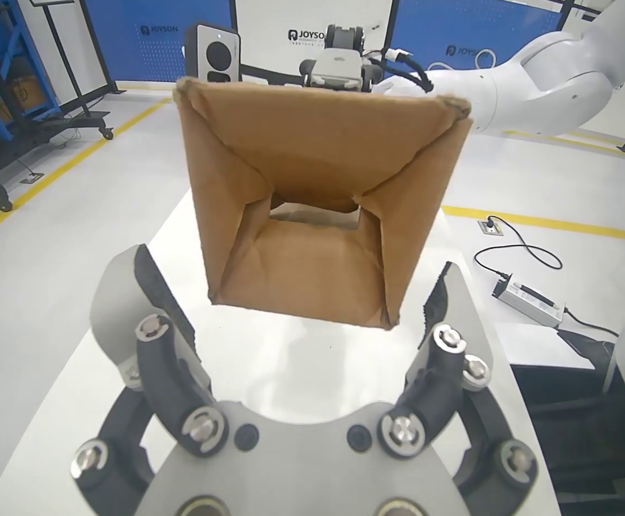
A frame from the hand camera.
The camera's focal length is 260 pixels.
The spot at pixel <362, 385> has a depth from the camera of 0.3 m.
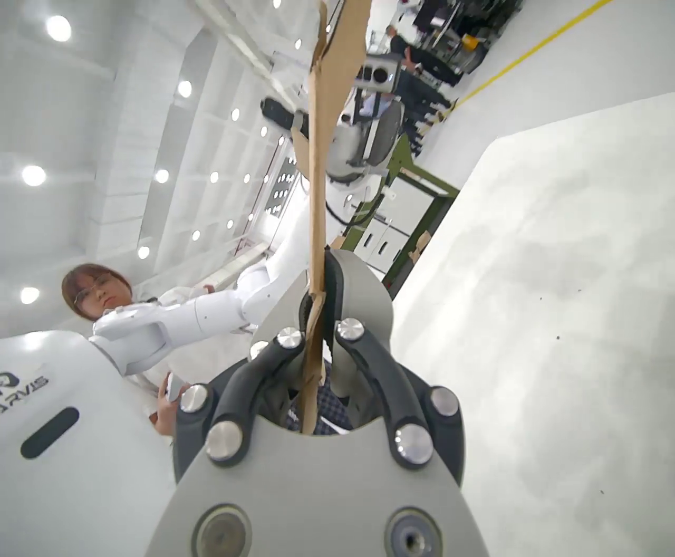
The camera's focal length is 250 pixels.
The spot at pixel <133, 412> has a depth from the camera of 0.3 m.
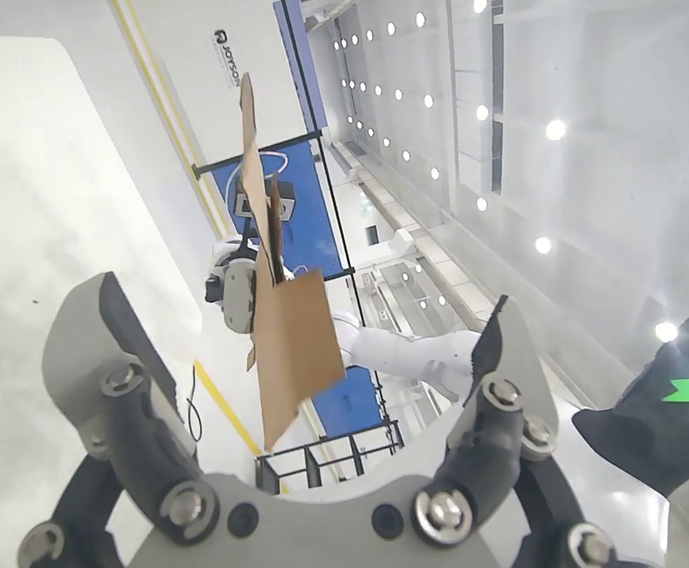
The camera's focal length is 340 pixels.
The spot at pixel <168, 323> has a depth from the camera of 0.6 m.
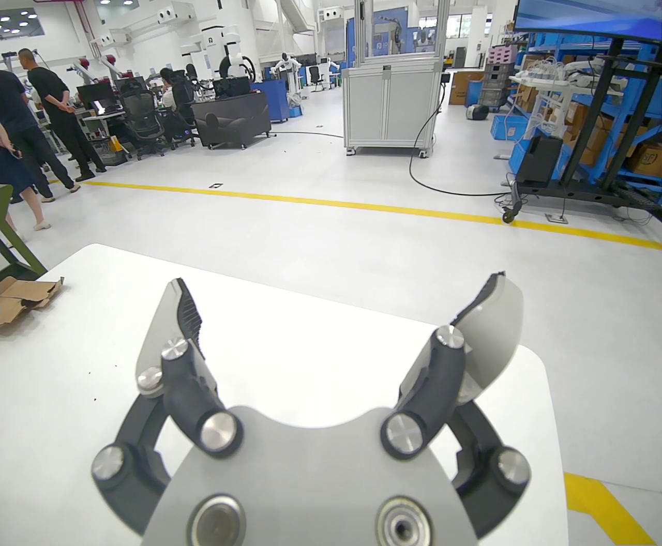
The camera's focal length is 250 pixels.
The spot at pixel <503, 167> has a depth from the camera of 2.3 m.
